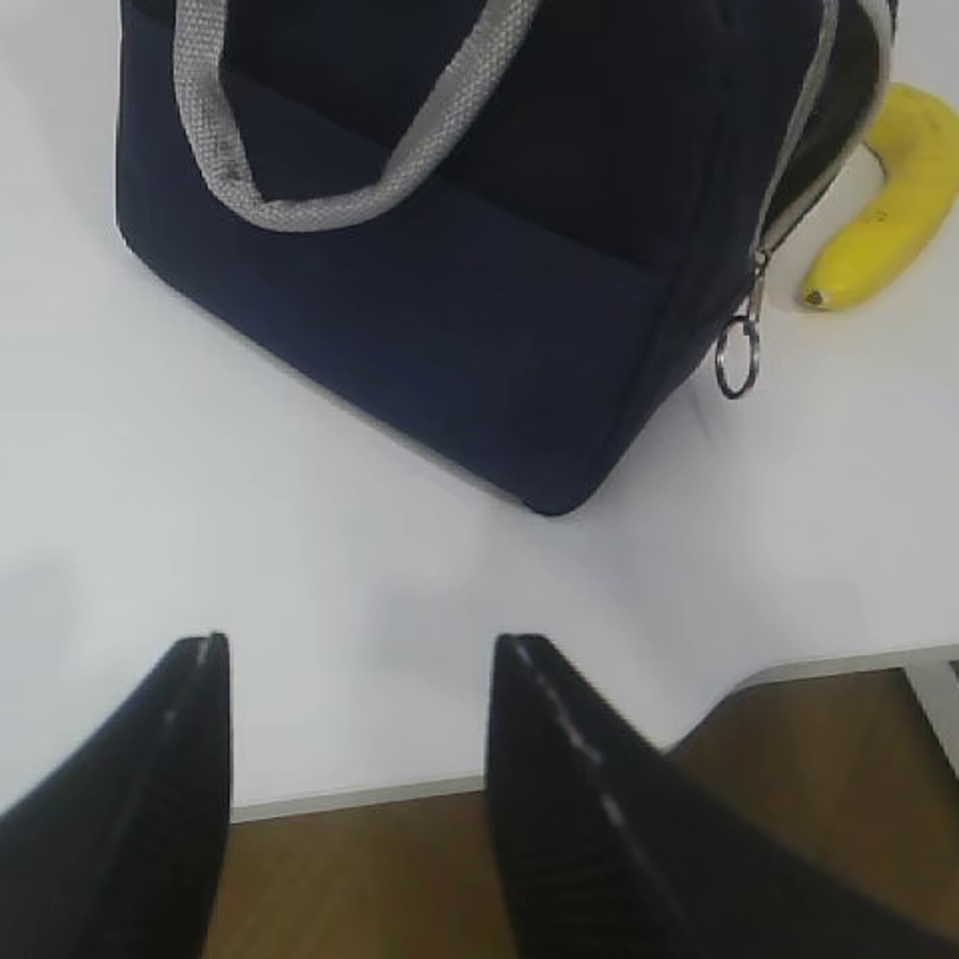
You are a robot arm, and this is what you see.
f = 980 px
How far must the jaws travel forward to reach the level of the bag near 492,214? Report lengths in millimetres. Roughly 178 mm ahead of the tips.
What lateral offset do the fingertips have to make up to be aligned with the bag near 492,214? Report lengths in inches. 1.5 in to the right, more or less.
